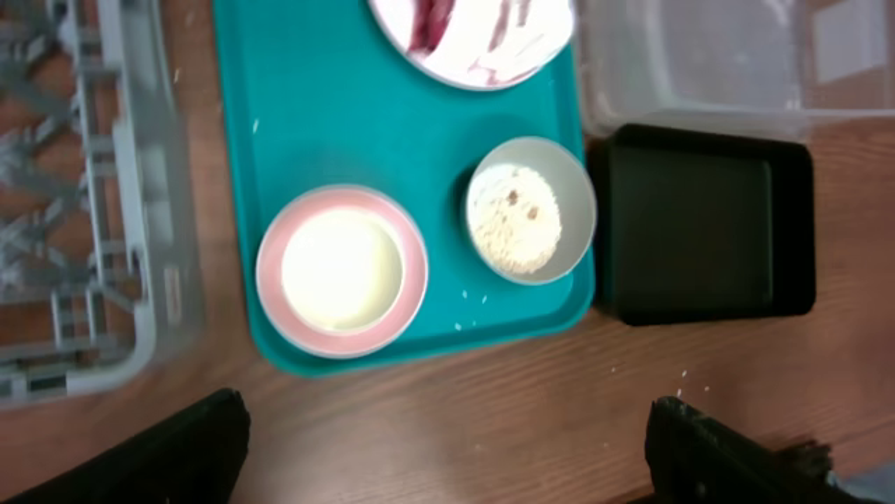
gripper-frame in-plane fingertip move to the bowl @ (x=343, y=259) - 8.1 cm left; 8.5 cm down
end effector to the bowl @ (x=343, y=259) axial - 23.9 cm
